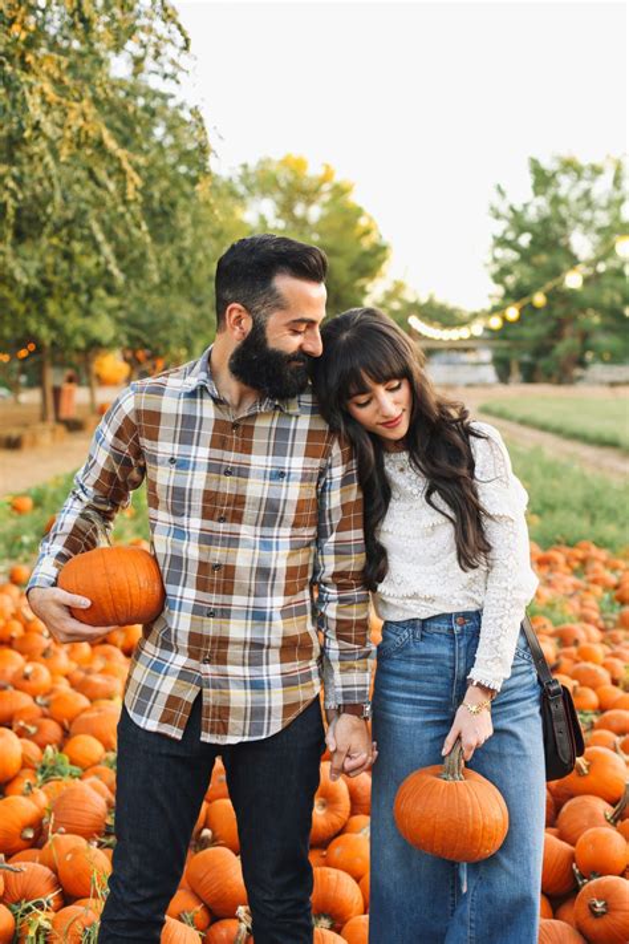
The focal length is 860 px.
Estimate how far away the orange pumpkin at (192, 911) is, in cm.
266.4
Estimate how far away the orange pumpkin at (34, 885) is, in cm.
271.7
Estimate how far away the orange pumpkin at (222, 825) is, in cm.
301.0
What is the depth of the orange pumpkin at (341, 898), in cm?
273.6
